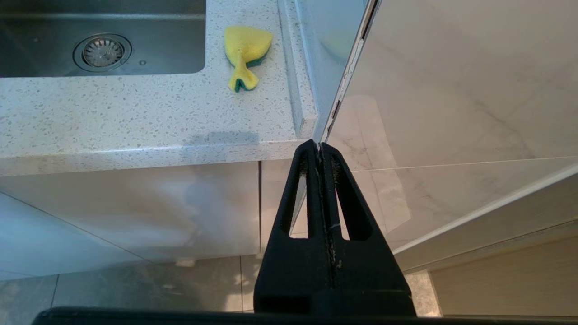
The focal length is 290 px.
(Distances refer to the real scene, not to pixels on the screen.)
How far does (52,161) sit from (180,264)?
920mm

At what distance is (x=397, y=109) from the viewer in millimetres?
257

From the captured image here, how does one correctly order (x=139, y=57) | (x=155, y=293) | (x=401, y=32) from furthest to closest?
(x=155, y=293) > (x=139, y=57) > (x=401, y=32)

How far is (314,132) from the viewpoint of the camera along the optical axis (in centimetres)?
30.8

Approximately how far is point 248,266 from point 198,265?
0.189 metres

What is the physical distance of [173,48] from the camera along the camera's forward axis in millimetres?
646

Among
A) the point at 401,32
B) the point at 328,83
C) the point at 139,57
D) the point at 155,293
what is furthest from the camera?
the point at 155,293

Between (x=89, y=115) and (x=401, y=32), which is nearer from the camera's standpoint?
(x=401, y=32)

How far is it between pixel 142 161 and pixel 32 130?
0.108m

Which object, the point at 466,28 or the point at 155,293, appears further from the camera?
the point at 155,293

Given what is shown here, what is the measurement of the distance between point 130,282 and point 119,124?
987 mm

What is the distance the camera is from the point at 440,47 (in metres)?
0.193

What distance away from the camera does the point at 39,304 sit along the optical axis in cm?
99.5

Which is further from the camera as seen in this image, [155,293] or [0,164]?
[155,293]

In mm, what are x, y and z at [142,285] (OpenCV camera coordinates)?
(-550, 441, 1067)

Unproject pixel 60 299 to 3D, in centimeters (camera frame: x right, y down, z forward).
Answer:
(-80.5, 46.6, 100.5)

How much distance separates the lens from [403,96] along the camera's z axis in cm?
24.1

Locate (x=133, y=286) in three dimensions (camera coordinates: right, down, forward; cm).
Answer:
(-58.1, 44.4, 106.2)

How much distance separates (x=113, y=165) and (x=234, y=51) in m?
0.182

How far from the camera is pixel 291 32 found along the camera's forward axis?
0.330 meters

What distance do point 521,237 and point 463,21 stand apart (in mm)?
750

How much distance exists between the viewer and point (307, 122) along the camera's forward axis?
294 millimetres

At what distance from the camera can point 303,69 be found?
12.17 inches
